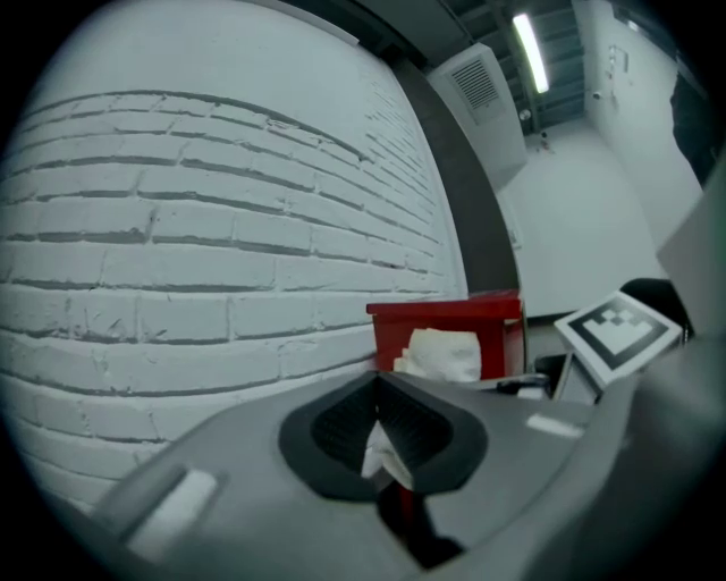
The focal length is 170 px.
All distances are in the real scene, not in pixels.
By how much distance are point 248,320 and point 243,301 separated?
0.03 meters

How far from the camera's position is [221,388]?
0.519 ft

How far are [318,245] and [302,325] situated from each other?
13.6 cm

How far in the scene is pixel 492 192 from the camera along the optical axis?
52.5 cm

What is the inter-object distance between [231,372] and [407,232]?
1.667ft

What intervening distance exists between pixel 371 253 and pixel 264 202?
229 millimetres

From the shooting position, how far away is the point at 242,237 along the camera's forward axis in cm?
20.3

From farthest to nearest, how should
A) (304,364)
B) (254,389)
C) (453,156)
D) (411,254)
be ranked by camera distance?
(453,156)
(411,254)
(304,364)
(254,389)

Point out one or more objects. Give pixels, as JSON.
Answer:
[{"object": "white brick wall", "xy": [204, 227]}]

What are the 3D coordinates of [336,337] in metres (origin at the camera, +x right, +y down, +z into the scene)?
(-0.056, 0.087, 0.286)

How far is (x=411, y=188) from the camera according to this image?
54.9 cm

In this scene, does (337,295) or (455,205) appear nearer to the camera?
(337,295)

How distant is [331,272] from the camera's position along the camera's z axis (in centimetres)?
29.7

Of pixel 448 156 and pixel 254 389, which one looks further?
pixel 448 156

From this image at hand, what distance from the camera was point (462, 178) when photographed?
1.992 feet

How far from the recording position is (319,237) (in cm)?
28.8

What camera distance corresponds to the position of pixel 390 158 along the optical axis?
49.7 centimetres

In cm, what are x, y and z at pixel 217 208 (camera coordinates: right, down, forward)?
(-21.0, -11.0, 17.9)
